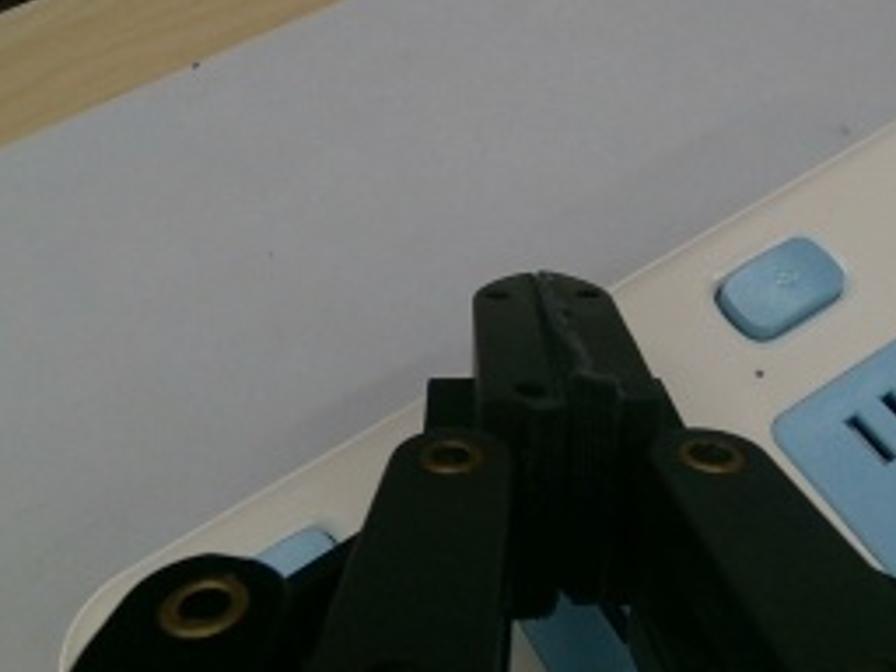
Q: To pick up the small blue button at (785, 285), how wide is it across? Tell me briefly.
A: The small blue button at (785, 285) is approximately 1.1 cm in width.
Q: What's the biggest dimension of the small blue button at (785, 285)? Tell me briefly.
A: The maximum extent of the small blue button at (785, 285) is roughly 1.9 cm.
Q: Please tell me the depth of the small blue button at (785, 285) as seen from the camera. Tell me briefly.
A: Along the camera's viewing axis, the small blue button at (785, 285) is 11.4 cm out.
